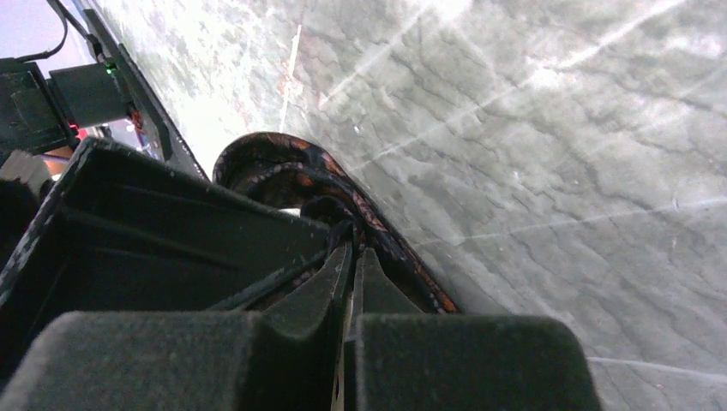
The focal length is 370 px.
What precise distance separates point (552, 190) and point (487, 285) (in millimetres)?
43

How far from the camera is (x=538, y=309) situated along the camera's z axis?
0.107 metres

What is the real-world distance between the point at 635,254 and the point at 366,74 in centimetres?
9.0

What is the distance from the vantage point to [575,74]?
0.246 feet

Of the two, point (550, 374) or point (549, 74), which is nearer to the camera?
point (550, 374)

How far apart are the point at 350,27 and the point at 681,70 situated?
89mm

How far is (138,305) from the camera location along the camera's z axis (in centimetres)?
10.1

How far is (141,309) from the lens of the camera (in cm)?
10.1

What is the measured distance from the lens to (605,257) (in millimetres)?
86

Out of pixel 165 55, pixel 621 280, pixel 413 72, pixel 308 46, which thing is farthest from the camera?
pixel 165 55

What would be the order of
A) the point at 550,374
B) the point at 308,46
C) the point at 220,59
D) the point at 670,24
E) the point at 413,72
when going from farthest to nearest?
the point at 220,59, the point at 308,46, the point at 413,72, the point at 670,24, the point at 550,374

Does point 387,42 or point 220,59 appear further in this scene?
point 220,59

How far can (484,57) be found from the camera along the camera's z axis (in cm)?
8.9

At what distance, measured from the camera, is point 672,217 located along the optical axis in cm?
7.2

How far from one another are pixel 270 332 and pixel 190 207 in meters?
0.093

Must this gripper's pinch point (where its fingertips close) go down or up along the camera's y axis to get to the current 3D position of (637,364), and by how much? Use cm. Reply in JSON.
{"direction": "down", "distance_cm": 2.1}

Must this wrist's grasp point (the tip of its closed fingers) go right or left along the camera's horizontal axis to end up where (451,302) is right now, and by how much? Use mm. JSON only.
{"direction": "right", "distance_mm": 35}

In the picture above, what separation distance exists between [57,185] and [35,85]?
1.221 feet

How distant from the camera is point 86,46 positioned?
48.2cm

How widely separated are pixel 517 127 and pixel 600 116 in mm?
19

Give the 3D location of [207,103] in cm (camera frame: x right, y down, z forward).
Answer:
(-11.3, -7.0, 25.6)

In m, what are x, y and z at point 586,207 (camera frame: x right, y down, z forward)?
(0.049, 0.001, 0.084)

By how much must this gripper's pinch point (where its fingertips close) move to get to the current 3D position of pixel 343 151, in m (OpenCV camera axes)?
(-0.005, -0.040, 0.002)

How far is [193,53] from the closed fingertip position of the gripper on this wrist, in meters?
0.181

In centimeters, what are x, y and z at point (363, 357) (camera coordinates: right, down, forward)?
(-0.1, 1.3, 3.1)

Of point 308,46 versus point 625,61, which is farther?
point 308,46

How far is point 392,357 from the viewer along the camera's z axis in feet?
0.101
